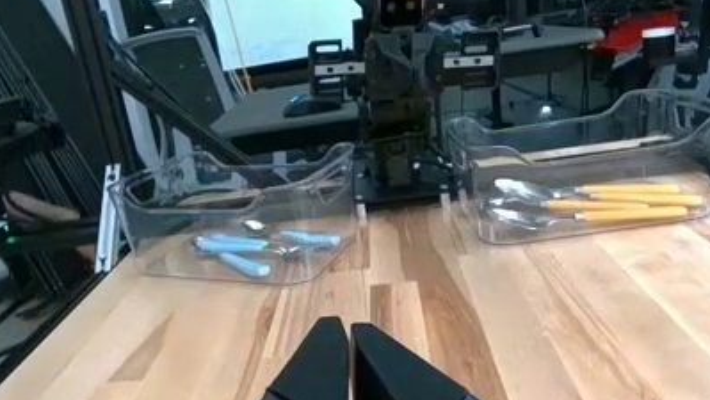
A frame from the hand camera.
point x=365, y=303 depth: 516 mm.
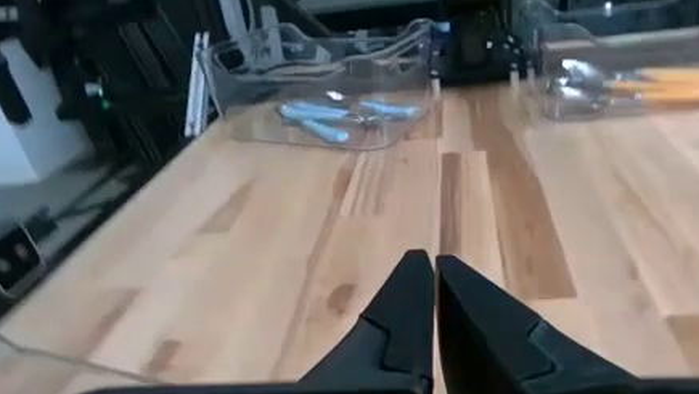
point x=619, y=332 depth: 283 mm.
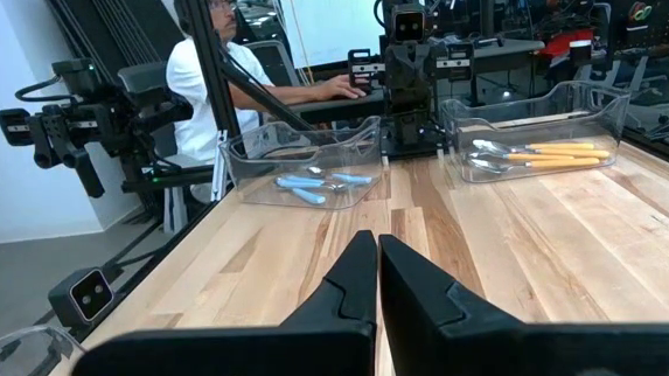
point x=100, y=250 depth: 2657 mm.
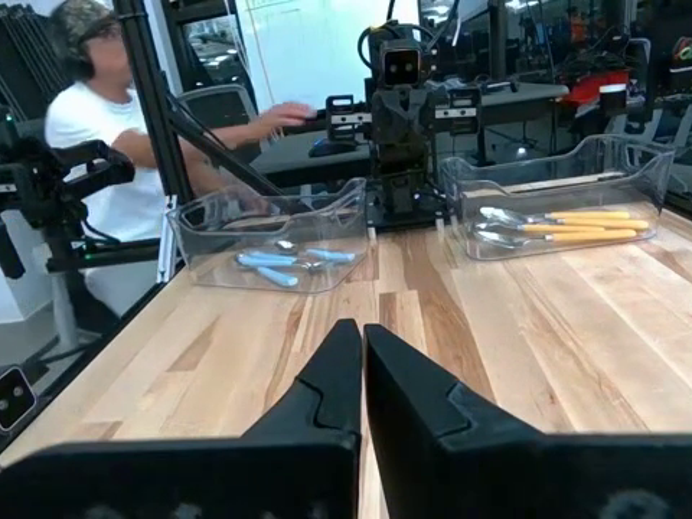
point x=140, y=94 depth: 695 mm.
